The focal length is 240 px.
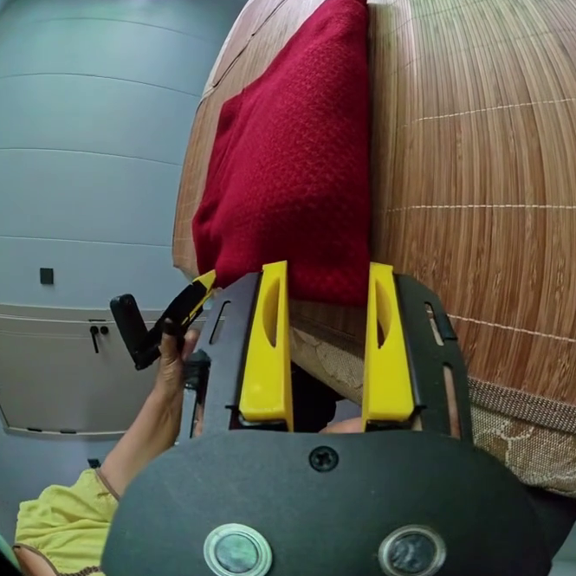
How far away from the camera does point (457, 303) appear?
13.4cm

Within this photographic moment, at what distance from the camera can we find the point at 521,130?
0.282 feet

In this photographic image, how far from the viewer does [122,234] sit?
1559mm

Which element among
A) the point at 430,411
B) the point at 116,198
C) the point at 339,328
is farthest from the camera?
the point at 116,198

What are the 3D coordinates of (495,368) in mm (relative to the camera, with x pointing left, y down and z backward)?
(-127, 53, -109)

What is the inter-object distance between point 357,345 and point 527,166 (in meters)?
0.195

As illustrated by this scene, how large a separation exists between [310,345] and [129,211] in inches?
73.37

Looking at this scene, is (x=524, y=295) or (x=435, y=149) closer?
(x=524, y=295)

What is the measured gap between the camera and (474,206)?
0.404ft

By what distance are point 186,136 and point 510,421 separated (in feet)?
7.123

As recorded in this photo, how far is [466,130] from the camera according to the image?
4.75 inches

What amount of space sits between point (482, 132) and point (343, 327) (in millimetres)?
204

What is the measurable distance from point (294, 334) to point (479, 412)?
8.60 inches

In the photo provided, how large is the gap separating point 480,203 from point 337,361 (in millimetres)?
193

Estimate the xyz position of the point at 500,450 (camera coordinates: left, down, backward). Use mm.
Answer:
(-137, 115, -98)

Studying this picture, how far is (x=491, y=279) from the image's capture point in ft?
0.376

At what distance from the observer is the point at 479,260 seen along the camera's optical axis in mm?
122

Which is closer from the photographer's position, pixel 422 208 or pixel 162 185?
pixel 422 208

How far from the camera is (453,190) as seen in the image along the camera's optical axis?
0.443 ft

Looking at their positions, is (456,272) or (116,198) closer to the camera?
(456,272)

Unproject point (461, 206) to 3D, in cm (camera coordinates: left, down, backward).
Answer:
(-11.8, -5.6, -13.1)

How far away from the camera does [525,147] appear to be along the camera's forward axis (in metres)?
0.087

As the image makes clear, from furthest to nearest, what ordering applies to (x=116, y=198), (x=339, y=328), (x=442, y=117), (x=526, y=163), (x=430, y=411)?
(x=116, y=198)
(x=339, y=328)
(x=442, y=117)
(x=526, y=163)
(x=430, y=411)
